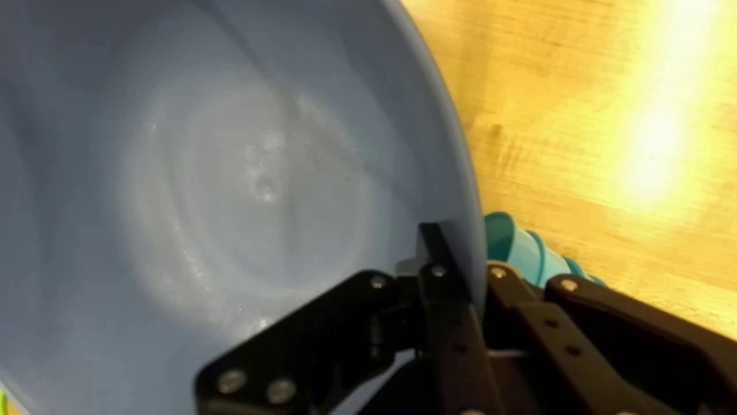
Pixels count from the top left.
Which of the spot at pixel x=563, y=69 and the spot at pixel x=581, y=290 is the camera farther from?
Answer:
spot at pixel x=563, y=69
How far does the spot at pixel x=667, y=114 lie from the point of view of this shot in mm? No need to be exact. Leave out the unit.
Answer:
202
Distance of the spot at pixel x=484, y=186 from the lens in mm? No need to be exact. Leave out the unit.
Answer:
231
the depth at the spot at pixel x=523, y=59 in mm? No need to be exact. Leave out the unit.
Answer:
208
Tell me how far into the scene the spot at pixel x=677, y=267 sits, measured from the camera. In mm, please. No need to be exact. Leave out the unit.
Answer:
221
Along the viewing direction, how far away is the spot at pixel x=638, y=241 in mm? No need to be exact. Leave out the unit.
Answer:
222
